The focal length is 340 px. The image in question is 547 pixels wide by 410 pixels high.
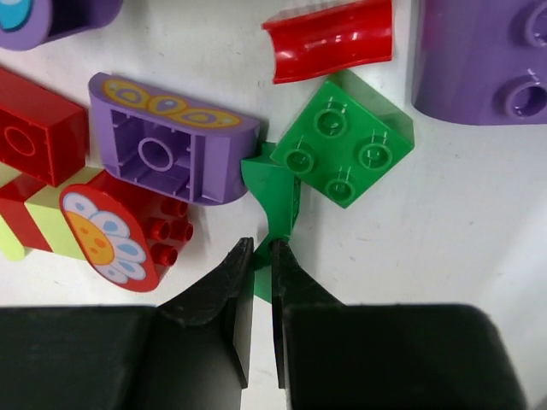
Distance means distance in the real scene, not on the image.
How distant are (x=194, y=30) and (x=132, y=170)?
5.5 cm

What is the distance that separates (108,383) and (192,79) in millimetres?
109

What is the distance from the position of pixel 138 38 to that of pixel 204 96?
0.029m

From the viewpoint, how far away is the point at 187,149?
0.109 metres

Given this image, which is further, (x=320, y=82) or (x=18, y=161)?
(x=18, y=161)

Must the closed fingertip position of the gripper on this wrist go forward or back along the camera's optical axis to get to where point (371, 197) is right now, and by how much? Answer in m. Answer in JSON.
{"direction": "back", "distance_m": 0.021}

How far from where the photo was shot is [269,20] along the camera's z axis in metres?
0.100

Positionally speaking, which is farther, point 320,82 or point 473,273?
point 473,273

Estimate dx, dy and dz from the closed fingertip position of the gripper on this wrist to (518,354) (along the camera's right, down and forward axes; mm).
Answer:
(124, 54, 12)

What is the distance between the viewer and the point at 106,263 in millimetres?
153

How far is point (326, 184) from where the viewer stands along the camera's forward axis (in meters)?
0.108

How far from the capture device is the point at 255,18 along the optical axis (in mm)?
100

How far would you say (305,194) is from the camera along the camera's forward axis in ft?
0.447

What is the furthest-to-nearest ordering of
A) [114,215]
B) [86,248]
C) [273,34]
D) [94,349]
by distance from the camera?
[86,248] > [114,215] > [273,34] > [94,349]

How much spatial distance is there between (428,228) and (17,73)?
17.9cm

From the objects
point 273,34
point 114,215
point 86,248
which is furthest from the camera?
point 86,248

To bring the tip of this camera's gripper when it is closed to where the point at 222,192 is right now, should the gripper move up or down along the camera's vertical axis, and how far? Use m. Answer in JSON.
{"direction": "up", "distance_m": 0.022}

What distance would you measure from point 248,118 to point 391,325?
0.320ft

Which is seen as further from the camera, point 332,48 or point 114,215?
point 114,215

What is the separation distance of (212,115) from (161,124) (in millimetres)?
17

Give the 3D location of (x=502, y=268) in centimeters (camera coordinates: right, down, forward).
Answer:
(9.1, 2.4, 13.2)

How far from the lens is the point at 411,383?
29 mm

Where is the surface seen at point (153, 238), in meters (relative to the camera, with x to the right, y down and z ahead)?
(-0.050, 0.012, 0.137)

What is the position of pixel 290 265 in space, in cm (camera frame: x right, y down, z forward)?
(0.5, 1.8, 10.8)

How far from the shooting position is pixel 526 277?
0.433 ft

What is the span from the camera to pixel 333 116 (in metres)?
0.095

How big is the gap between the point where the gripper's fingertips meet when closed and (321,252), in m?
0.028
